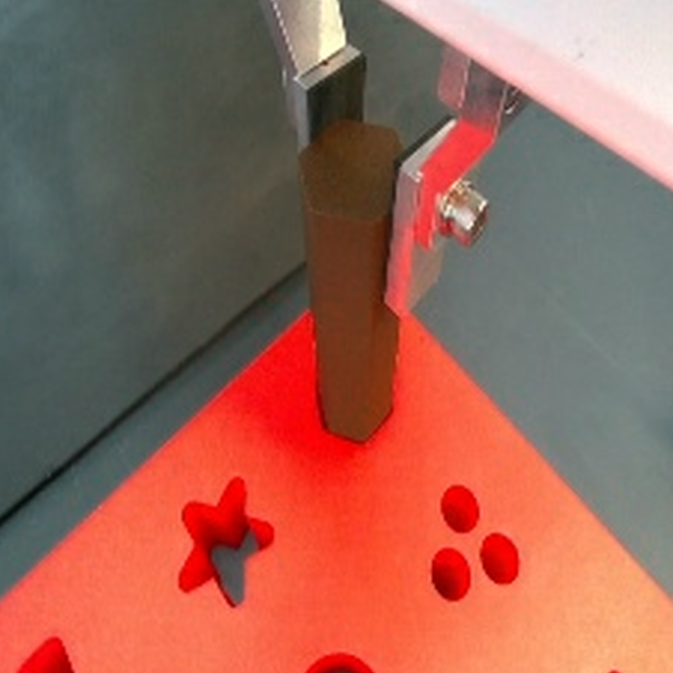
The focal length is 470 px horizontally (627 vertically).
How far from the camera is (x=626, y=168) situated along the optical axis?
1.124 feet

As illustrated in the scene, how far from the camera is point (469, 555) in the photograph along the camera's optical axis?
0.179m

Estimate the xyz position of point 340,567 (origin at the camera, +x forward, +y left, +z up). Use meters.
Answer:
(0.179, -0.002, -0.066)

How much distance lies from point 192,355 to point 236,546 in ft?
0.297

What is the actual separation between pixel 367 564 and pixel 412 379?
0.065 m

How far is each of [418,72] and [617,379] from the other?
0.196m

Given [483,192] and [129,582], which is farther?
[483,192]

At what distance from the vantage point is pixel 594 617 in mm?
170

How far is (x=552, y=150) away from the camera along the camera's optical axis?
350 mm

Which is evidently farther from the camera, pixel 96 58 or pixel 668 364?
pixel 668 364

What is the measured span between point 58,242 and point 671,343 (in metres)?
0.346

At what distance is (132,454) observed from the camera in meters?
0.251

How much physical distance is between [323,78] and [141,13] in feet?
0.519

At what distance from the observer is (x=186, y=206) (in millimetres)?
258

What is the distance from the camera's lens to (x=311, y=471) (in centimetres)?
19.4

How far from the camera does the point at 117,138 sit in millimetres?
237

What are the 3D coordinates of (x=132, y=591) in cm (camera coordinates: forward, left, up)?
(17.5, 7.7, -7.2)

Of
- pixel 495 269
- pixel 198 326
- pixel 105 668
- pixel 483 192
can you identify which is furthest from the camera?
pixel 483 192

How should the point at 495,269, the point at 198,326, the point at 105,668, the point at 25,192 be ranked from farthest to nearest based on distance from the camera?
the point at 495,269 → the point at 198,326 → the point at 25,192 → the point at 105,668

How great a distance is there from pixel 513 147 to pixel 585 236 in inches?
2.99

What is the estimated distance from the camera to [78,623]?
170mm

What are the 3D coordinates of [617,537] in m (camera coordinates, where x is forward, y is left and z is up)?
(0.232, -0.141, -0.076)
